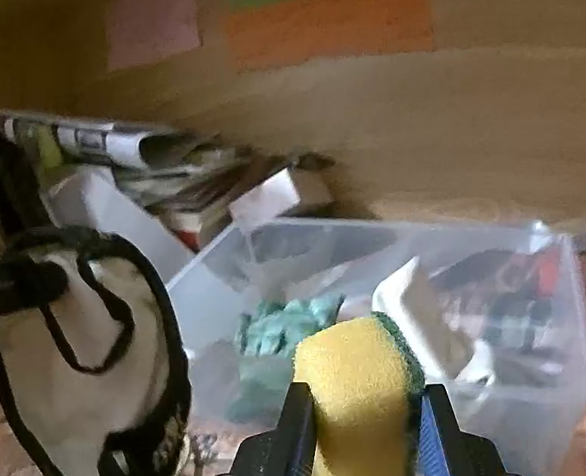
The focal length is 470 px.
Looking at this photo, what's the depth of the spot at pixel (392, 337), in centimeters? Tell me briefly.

It's about 12.1 cm away.

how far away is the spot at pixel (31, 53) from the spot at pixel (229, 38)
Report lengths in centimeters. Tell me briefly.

I get 27.6 cm.

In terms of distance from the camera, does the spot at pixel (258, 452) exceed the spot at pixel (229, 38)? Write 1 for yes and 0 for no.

0

